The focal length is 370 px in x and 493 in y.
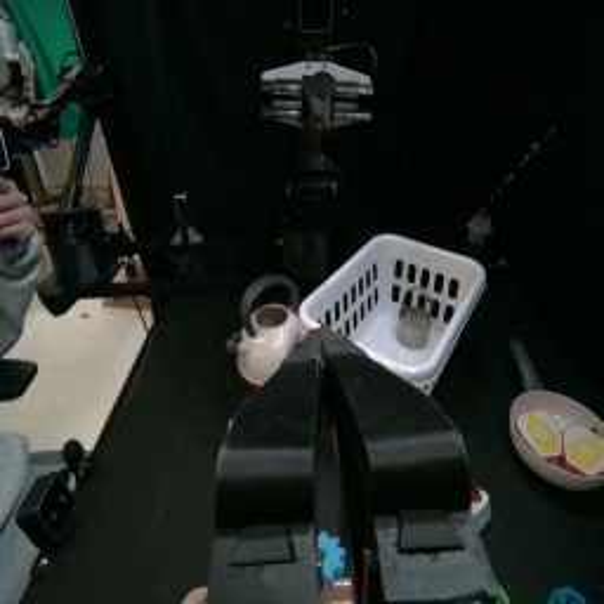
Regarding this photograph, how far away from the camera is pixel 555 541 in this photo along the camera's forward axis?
392mm

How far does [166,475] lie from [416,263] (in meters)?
0.46

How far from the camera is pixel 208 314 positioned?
75.3 cm

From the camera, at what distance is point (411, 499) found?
71 mm

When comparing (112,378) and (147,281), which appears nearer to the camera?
(147,281)

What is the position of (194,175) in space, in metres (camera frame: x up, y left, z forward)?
(0.213, 0.251, 0.848)

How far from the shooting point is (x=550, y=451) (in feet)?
1.50

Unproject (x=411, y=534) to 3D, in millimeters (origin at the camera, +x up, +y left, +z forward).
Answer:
(-33, -20, 69)

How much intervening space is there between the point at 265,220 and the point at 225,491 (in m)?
0.85

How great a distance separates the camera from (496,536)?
39.7 cm

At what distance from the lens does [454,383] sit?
578mm

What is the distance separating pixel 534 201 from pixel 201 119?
70.4cm

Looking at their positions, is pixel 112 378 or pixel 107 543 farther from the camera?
pixel 112 378

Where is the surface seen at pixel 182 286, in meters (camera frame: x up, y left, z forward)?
(0.021, 0.264, 0.806)

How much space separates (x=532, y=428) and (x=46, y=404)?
1865mm

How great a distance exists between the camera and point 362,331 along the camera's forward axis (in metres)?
0.65

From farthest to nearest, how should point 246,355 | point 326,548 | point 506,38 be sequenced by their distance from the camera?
point 506,38 > point 246,355 > point 326,548

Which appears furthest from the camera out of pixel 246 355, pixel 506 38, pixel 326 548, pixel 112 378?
pixel 112 378

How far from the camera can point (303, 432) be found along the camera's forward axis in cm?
7.9

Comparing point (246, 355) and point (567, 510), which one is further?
point (246, 355)

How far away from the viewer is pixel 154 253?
33.83 inches

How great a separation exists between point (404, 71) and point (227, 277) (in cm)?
50.8

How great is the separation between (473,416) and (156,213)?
746 millimetres
